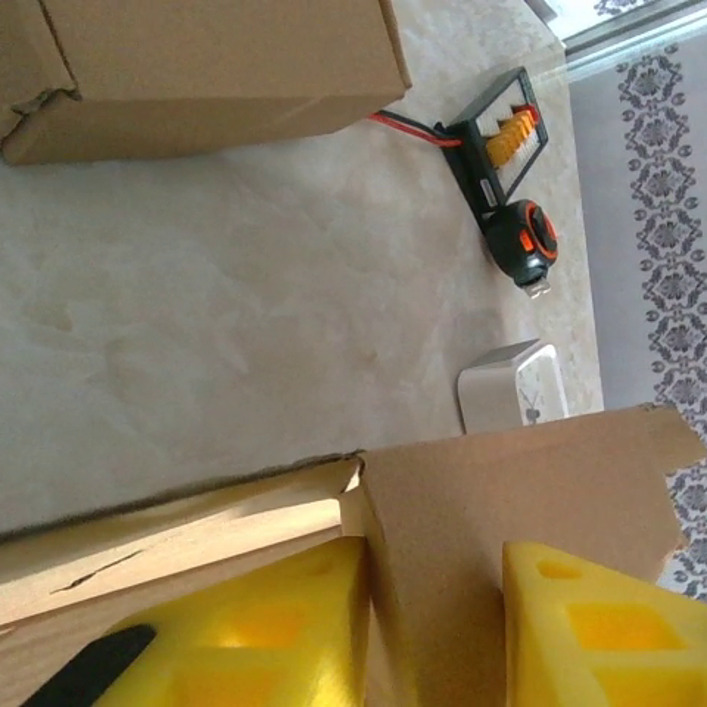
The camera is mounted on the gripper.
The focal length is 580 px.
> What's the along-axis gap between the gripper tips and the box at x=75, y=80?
0.090 m.
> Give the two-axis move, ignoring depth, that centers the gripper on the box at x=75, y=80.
Left by 0.091 m, then up by 0.072 m.
